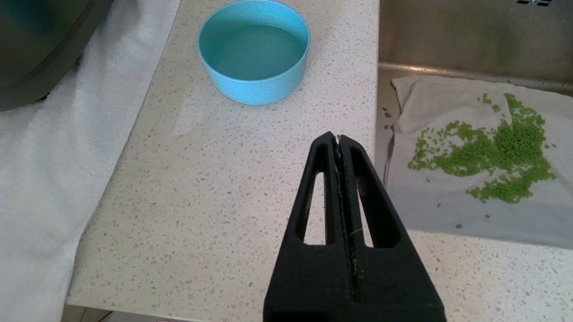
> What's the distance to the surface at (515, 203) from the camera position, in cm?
I'd say 46.4 cm.
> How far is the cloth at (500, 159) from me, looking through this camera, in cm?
49.2 cm or so.
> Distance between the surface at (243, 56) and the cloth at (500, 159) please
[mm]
Close to 412 mm.
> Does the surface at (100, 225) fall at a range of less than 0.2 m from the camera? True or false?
False.
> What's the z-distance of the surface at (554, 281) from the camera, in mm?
254 mm or so.
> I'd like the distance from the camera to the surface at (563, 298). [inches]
About 9.8 in.
